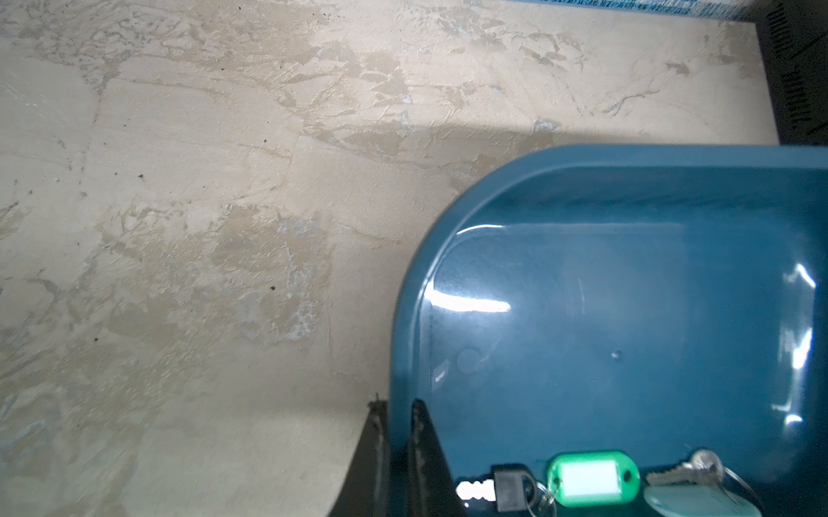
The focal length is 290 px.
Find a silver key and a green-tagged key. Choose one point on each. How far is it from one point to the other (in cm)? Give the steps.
Silver key: pixel (703, 469), depth ~ 13.9 cm
Green-tagged key: pixel (591, 478), depth ~ 13.4 cm
Gap across the image ~ 5.7 cm
Depth gap = 13.9 - 13.4 = 0.5 cm
Straight-line distance = sqrt(gap across the image**2 + depth gap**2) = sqrt(5.7**2 + 0.5**2) = 5.7 cm
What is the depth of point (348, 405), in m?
0.15
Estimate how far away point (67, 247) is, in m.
0.17
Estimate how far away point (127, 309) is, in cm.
16.1
